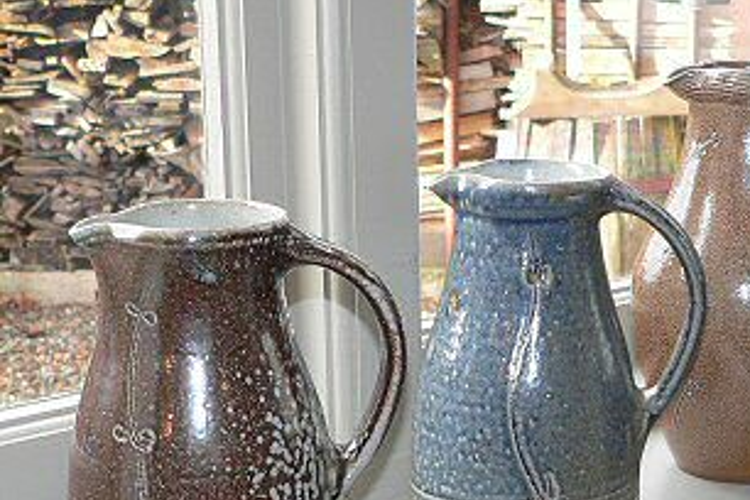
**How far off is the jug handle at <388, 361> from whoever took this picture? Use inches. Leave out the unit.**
51.0

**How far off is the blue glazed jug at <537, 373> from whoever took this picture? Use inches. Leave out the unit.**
52.4

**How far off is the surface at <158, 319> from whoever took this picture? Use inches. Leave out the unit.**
47.3

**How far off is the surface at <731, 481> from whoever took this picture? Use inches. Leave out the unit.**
59.7

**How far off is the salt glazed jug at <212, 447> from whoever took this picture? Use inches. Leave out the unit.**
47.4

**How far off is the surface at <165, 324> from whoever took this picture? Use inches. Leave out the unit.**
47.3

